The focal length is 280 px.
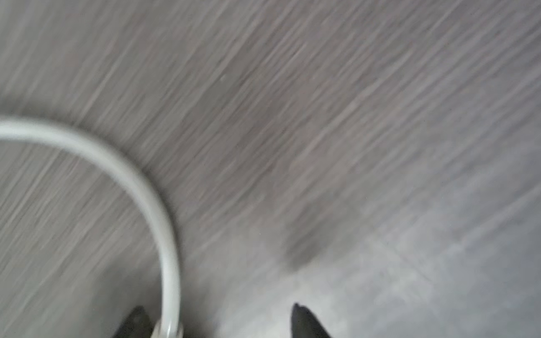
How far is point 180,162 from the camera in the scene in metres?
0.11

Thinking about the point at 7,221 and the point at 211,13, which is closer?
the point at 211,13

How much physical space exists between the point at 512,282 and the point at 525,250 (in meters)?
0.01

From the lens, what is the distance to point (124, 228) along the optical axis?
0.12 meters

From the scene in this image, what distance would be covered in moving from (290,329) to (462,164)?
8.7cm

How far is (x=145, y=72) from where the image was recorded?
102 millimetres

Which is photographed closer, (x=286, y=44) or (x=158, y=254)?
(x=286, y=44)

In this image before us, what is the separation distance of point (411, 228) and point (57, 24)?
154mm

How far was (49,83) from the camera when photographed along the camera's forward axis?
104 mm

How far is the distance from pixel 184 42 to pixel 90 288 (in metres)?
0.12

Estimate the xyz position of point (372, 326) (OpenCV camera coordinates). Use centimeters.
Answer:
(3.8, 5.8, 12.1)

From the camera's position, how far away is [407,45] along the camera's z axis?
9.7 centimetres

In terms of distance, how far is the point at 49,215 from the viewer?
0.12 m

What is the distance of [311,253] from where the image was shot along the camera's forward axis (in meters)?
0.12

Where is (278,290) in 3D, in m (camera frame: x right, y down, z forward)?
(0.002, 0.047, 0.120)

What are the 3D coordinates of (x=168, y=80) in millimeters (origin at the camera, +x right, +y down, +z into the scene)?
(-40, -32, 102)

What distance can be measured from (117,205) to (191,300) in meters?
0.05

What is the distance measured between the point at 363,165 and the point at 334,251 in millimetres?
33

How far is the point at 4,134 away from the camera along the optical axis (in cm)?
10.8

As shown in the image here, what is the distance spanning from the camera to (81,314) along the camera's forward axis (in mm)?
128
